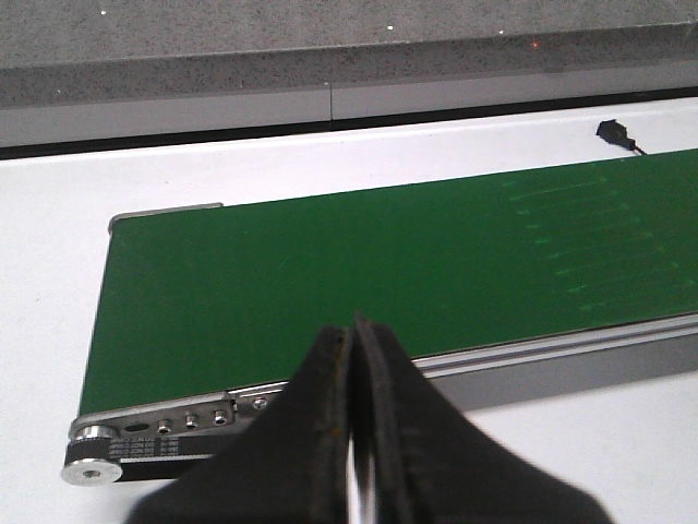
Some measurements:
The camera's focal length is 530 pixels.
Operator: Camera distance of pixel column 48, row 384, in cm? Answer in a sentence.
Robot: From where the picture was taken, pixel column 48, row 384 is about 36.6 cm away.
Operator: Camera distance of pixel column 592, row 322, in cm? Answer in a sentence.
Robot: From where the picture was taken, pixel column 592, row 322 is about 31.7 cm away.
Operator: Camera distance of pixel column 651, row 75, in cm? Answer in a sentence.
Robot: From where the picture was taken, pixel column 651, row 75 is about 60.7 cm away.
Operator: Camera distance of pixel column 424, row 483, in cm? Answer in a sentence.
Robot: From where the picture was taken, pixel column 424, row 483 is about 6.2 cm away.
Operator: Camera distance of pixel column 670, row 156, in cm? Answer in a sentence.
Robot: From where the picture was taken, pixel column 670, row 156 is about 42.8 cm away.
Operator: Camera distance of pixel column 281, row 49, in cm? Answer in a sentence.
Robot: From where the picture was taken, pixel column 281, row 49 is about 50.9 cm away.
